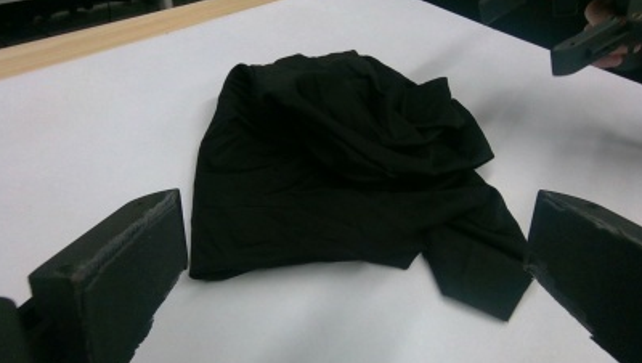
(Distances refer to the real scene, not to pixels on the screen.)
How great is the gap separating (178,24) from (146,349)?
1.344 feet

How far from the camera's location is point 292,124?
23.1 cm

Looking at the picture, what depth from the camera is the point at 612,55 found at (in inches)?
10.80

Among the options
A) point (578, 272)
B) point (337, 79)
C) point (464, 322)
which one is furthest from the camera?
point (337, 79)

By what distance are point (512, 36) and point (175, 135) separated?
52.0 centimetres

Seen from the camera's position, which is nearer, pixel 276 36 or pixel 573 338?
pixel 573 338

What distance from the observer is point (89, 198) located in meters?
0.231

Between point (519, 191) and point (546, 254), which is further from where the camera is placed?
point (519, 191)

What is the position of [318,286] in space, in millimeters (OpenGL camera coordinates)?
(-1, -63, -209)

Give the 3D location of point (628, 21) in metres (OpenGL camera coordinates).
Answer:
(0.193, 0.100, -0.215)

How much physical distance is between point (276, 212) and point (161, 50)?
256 mm

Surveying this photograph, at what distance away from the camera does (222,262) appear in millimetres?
196

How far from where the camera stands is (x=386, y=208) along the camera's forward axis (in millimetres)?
219

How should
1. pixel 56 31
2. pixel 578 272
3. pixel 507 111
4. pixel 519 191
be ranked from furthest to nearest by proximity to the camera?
1. pixel 56 31
2. pixel 507 111
3. pixel 519 191
4. pixel 578 272

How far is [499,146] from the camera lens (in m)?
0.331

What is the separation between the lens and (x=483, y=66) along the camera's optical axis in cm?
44.0

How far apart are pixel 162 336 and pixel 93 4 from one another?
6.956 feet

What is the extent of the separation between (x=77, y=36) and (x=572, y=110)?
0.573 meters

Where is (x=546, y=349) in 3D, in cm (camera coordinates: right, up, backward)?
(13.2, -9.8, -20.1)

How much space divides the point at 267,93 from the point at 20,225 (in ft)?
0.556

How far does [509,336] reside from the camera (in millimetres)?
204

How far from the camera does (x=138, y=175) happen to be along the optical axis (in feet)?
0.820

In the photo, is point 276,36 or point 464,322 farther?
point 276,36
